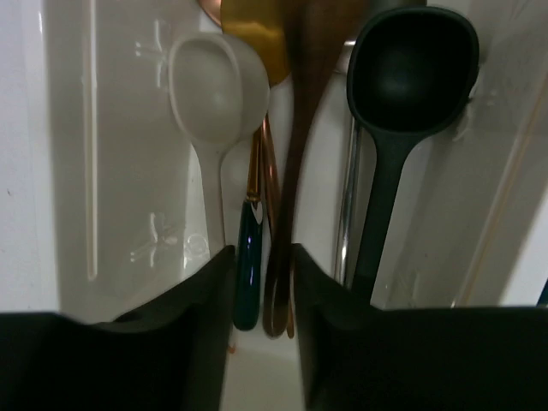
Q1. In which direction, leftward or rightward from the camera, would a sideways sweep of the brown wooden spoon at (318, 26) bring it into contact with the black spoon at (413, 60)?
A1. Rightward

Q2. For 'the gripper does not have the black spoon at (413, 60) on its ___ side' to be inaccurate in the camera view, which word goes in the blank, left or right?
A2. Right

